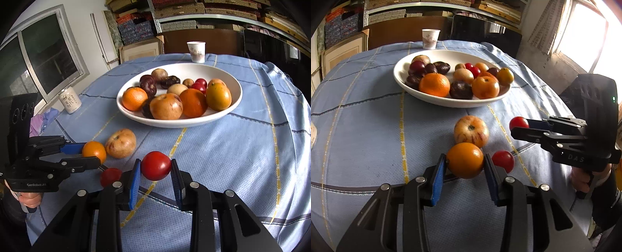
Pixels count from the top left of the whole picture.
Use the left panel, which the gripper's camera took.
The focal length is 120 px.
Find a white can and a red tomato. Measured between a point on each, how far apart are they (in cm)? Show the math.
White can: pixel (70, 100), depth ≈ 31.3 cm
Red tomato: pixel (156, 166), depth ≈ 10.6 cm
Offset across the image ≈ 31.8 cm
Depth offset = 31.3 − 10.6 = 20.7 cm
Straight-line distance = √(offset across the image² + depth offset²) = √(31.8² + 20.7²) = 37.9 cm
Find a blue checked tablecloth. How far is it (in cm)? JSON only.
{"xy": [243, 151], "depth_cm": 13.1}
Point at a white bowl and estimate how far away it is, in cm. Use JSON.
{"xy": [236, 97], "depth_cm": 16.3}
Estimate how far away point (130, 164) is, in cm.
16.2
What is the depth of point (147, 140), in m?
0.184
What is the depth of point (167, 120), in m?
0.149
